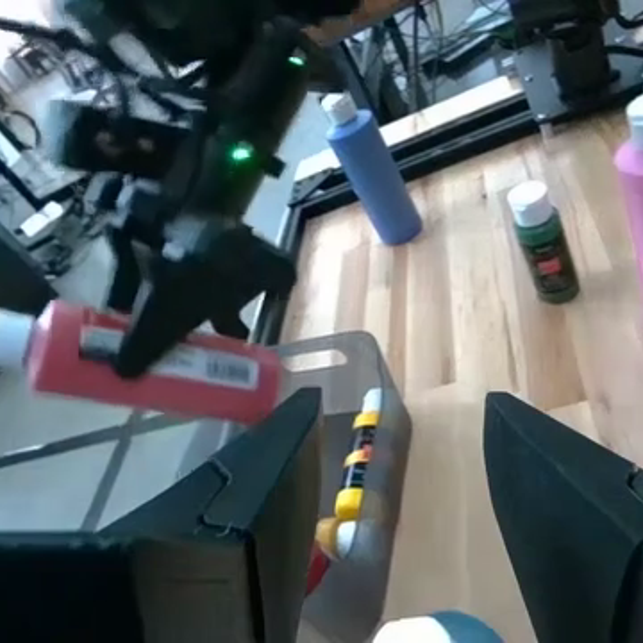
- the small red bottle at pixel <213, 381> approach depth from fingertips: 208 mm
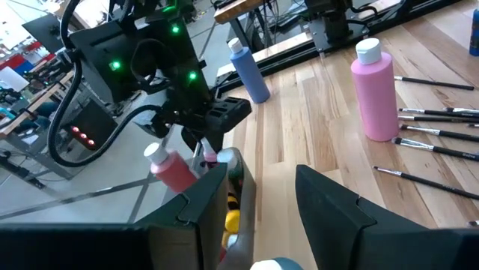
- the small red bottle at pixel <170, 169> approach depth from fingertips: 214 mm
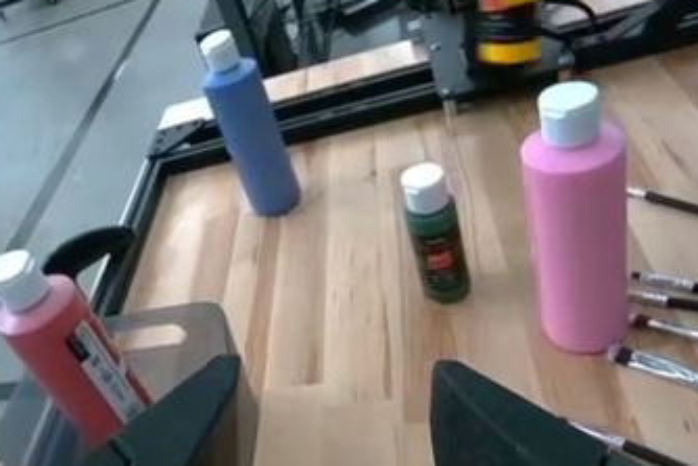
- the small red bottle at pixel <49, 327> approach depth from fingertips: 254 mm
